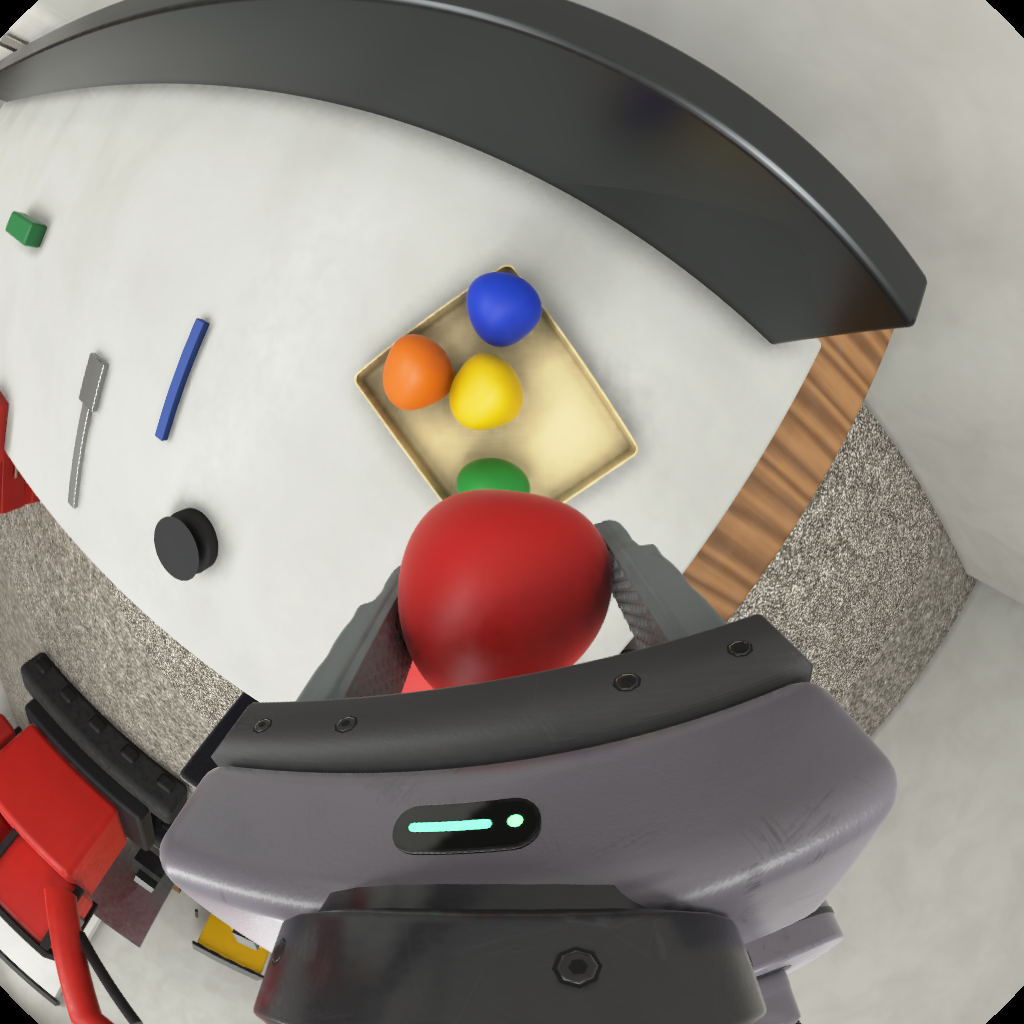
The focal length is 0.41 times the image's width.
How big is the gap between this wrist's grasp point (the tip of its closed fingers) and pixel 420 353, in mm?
292

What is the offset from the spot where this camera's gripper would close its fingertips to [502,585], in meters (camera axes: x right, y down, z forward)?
(-0.002, -0.005, -0.071)

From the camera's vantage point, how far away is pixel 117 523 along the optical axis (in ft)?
1.702

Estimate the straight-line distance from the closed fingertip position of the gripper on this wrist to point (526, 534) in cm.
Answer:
6.5

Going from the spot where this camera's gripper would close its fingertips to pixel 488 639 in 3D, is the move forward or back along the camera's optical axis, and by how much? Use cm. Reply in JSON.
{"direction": "back", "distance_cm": 7.2}

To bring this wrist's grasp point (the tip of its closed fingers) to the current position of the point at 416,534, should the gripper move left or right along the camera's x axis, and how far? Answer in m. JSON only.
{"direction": "left", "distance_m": 0.031}

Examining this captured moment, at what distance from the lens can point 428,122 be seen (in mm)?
359

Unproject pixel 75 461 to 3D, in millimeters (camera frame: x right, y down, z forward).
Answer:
(-815, -94, 476)

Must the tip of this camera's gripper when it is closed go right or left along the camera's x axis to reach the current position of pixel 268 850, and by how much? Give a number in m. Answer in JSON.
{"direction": "left", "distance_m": 0.032}

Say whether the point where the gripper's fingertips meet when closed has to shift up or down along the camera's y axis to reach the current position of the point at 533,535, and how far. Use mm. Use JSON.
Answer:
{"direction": "up", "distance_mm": 18}

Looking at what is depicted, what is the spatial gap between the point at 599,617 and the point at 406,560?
0.221 feet

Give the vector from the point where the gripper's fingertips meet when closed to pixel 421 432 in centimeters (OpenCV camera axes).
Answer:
(-10.6, -11.9, 30.0)

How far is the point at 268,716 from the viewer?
0.230 feet

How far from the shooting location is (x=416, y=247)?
0.428m

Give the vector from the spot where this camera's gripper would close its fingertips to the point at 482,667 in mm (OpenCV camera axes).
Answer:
(-7, 20, -70)

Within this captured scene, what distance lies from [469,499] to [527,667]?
0.056 m

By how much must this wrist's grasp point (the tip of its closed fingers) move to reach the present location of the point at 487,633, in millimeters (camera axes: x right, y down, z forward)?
(-6, 8, -72)

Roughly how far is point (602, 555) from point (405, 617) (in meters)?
0.068

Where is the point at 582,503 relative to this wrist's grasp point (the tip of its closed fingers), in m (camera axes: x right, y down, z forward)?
(0.087, -0.035, 0.325)

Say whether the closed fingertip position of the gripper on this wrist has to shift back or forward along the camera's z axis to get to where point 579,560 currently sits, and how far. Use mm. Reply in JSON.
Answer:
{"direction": "back", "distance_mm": 57}
